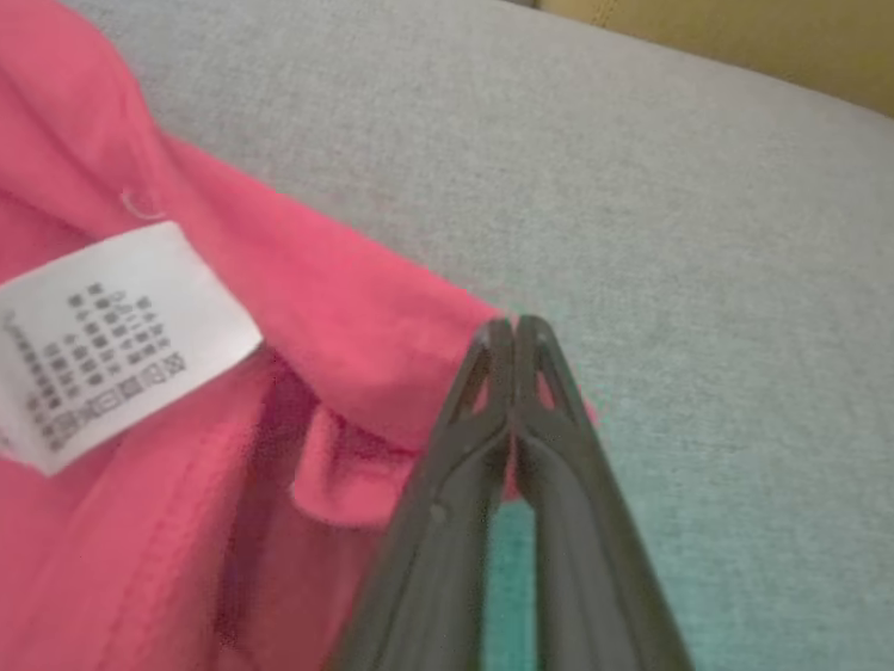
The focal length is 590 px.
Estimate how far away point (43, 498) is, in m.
0.09
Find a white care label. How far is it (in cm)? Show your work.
Location: (45, 364)
Edge pixels: (31, 271), (90, 448)
Size in the image = √((90 − 31)² + (448 − 271)²) = 187 px
Actual size ≈ 2.7 cm
Depth = focal length × actual size ÷ size in the image = 590 × 2.7 ÷ 187 = 8.5 cm
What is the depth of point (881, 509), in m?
0.16
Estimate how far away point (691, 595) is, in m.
0.13
